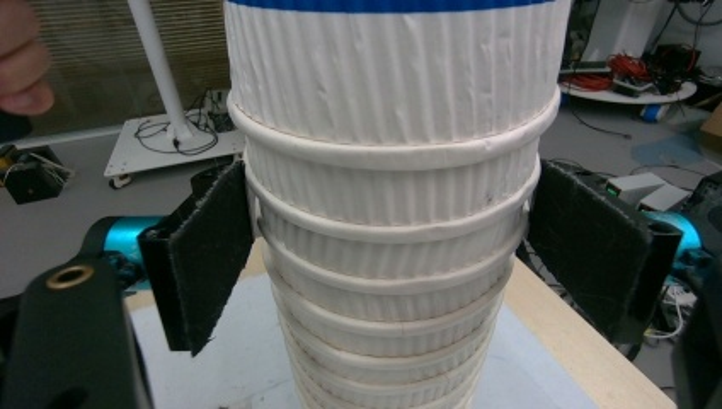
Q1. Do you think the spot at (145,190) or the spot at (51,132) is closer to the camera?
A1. Going with the spot at (145,190).

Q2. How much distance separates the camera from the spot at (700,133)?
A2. 1.9 metres or so.

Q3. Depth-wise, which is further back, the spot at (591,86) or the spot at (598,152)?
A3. The spot at (591,86) is further away.

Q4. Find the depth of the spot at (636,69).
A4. Approximately 2.1 metres.

